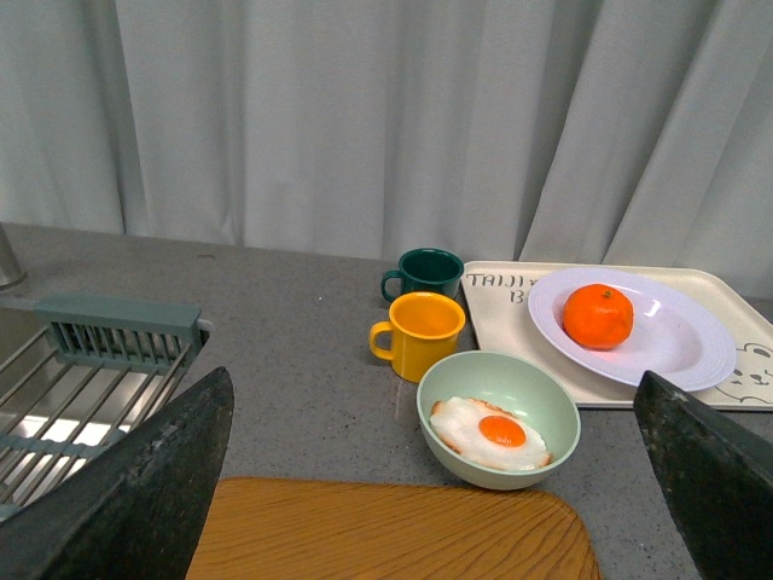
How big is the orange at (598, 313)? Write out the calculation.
Actual size ≈ 7.1 cm
Opposite edges: (598, 284), (598, 348)
Apparent size = 348 - 284 = 64 px
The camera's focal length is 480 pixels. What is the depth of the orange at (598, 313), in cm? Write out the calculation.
Depth = focal length * actual size / apparent size = 480 * 7.1 / 64 = 53.2 cm
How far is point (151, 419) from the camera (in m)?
0.080
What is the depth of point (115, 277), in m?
0.645
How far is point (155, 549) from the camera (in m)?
0.072
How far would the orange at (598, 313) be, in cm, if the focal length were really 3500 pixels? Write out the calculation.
Depth = focal length * actual size / apparent size = 3500 * 7.1 / 64 = 388.3 cm
